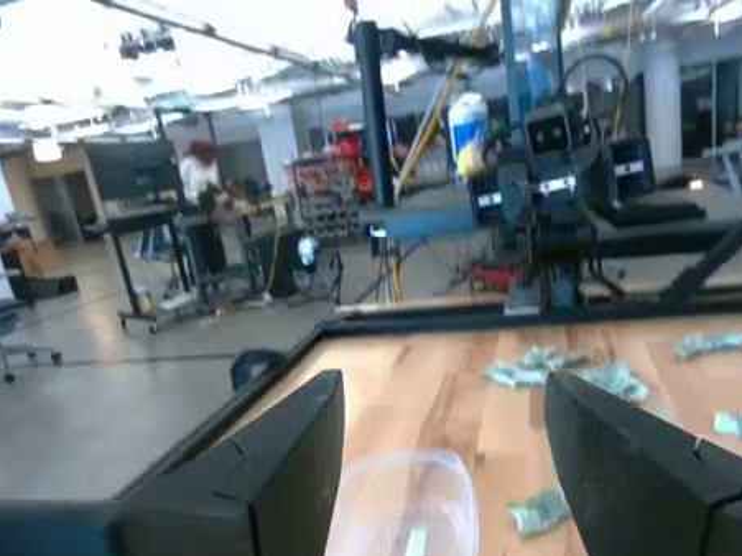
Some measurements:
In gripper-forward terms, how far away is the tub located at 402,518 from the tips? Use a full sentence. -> To be level with the tub located at 402,518, the gripper must still advance 0.165 m.
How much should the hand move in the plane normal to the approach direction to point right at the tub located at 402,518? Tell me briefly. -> Go 0.008 m to the left and 0.182 m down.
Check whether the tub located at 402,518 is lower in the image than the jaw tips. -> Yes.
